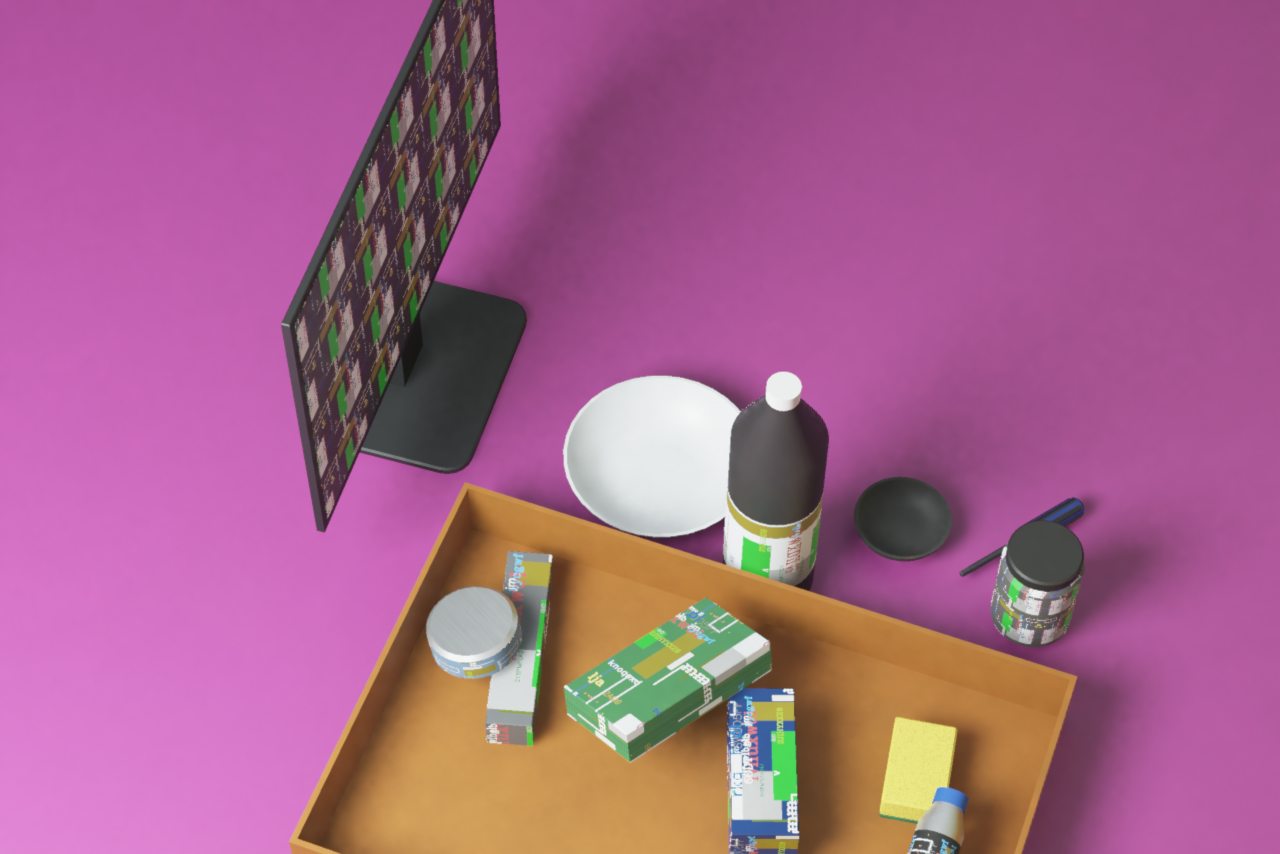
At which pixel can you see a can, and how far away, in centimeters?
(474, 632), 244.6 centimeters

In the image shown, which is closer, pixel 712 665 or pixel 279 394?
pixel 712 665

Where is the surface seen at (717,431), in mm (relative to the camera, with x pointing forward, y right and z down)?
(2647, 77, 4)

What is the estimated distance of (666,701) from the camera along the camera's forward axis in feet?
7.758

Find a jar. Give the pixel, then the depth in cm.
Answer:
(1037, 583), 243.8 cm

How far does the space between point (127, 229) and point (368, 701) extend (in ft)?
2.182

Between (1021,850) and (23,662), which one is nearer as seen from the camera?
(1021,850)

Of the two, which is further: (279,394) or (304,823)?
(279,394)

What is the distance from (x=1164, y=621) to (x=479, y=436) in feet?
2.260

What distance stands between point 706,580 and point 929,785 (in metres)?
0.288

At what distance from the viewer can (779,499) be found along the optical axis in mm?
2386

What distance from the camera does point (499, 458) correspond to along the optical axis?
2.649 metres

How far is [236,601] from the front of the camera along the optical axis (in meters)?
2.554

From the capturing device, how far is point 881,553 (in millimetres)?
2558

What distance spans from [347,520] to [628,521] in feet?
0.898

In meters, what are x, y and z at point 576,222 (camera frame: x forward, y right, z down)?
(2.819, -0.067, -0.215)

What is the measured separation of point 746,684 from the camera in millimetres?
2420

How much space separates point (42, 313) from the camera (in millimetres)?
2747

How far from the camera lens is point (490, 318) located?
273.4cm
